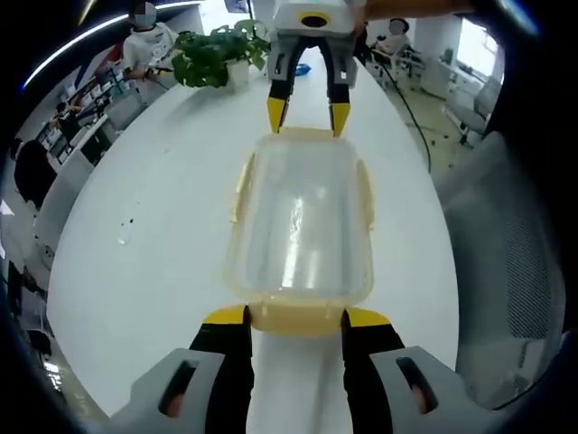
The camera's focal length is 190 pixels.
depth reading for the point at (425, 77)	206.6 cm.
the point at (279, 363) depth value	17.0 cm.
sensor-to-point at (408, 121) distance	171.4 cm.
the point at (141, 184) distance to camera	34.4 cm.
distant one of the point at (251, 129), the point at (304, 218)	The point at (251, 129).
the point at (260, 66) camera range	57.8 cm.
